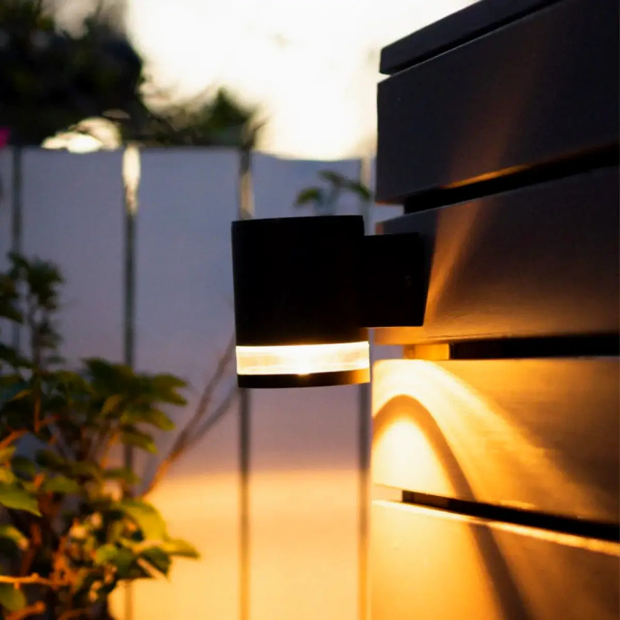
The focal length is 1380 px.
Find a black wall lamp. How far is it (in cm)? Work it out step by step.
Pixel: (318, 297)
Edges: (236, 337), (420, 249)
Size in pixels = √((420 - 236)² + (337 - 249)²) = 204 px
Physical size ≈ 16.1 cm
Distance = focal length × physical size / size in pixels = 1380 × 16.1 / 204 = 108.9 cm
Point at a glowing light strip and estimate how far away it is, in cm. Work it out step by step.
Pixel: (304, 358)
Edges: (236, 360), (368, 356)
Size in pixels = √((368 - 236)² + (360 - 356)²) = 132 px
Physical size ≈ 10.4 cm
Distance = focal length × physical size / size in pixels = 1380 × 10.4 / 132 = 108.7 cm
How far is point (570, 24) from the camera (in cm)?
98.4
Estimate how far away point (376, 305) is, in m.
1.123
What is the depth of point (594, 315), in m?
0.970
